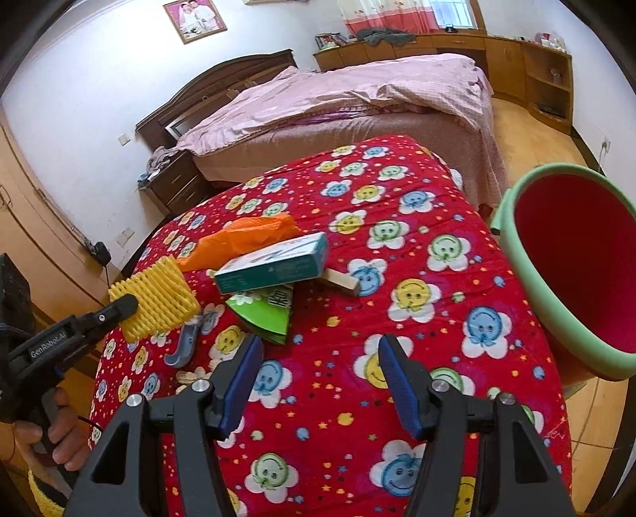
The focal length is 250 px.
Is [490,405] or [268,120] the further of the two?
[268,120]

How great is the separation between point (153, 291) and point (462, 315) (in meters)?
0.25

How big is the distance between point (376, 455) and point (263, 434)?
0.261 ft

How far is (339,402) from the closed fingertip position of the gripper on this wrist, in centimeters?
4.9

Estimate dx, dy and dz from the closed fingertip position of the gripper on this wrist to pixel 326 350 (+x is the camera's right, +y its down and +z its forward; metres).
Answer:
(0.005, 0.017, 0.041)

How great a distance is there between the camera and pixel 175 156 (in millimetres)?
1463

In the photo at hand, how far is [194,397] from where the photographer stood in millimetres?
69

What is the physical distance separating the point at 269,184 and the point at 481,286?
33.3cm

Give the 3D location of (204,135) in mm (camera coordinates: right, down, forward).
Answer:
(-877, -1085, 1497)

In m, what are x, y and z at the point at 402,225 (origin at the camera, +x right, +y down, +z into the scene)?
(0.077, -0.047, 0.213)

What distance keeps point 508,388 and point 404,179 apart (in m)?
0.24

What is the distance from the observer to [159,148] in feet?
4.94

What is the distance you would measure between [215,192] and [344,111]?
1385 mm

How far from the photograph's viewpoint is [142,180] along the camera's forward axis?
1448 millimetres

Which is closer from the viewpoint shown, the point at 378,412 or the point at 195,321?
the point at 378,412

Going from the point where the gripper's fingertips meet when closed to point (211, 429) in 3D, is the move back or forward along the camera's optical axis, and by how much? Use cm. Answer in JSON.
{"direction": "back", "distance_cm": 6.7}

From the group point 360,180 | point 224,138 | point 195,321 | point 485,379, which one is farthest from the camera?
point 224,138

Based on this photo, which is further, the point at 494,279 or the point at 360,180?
the point at 360,180

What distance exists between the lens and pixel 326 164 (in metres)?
0.34

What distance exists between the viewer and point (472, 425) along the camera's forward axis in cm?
6.1

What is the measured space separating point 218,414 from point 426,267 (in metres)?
0.17

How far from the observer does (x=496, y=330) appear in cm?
12.9

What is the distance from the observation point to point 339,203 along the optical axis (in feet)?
0.89

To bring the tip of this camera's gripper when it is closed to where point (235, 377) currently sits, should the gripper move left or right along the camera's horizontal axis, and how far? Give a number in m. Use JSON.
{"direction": "left", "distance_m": 0.033}

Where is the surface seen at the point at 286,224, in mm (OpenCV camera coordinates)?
(-30, -49, 224)

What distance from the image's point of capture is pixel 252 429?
0.487ft

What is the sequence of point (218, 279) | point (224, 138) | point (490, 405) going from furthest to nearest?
point (224, 138)
point (218, 279)
point (490, 405)
